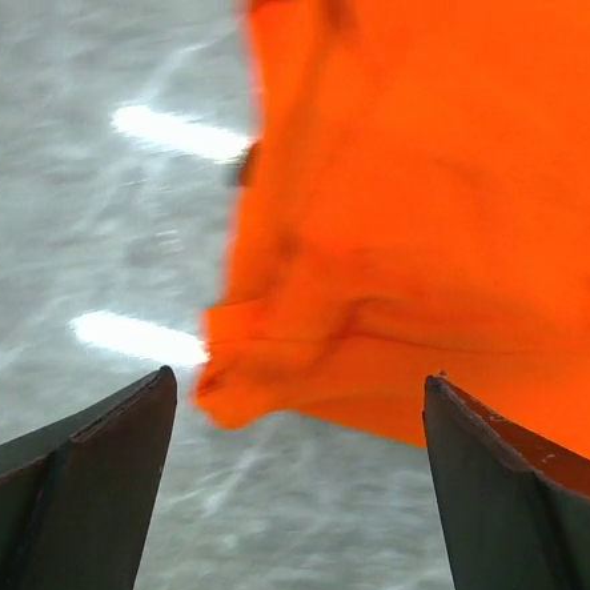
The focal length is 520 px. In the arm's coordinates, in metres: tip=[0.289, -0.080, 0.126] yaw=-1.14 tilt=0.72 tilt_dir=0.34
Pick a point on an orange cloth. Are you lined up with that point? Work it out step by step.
Orange cloth: at (494, 199)
Spot straight below the gripper: (291, 324)
Offset right in the image ~ 0.100 m
Offset up in the image ~ 0.061 m
Image right, in the arm's axes = (cos(yaw), sin(yaw)) = (cos(-1.14), sin(-1.14)) = (0.418, -0.909)
Image up, in the arm's axes = (-sin(yaw), cos(yaw)) = (0.909, 0.418)
Move = offset right * image right + offset up * image up = 0.100 * (0.418, -0.909) + 0.061 * (0.909, 0.418) = (0.097, -0.065) m
Goal = tip + move = (0.289, -0.080) + (0.097, -0.065) = (0.386, -0.145) m
Length of the move = sqrt(0.097**2 + (-0.065)**2) = 0.117 m
Lined up (within 0.02 m)? 0.117 >= 0.02, so no
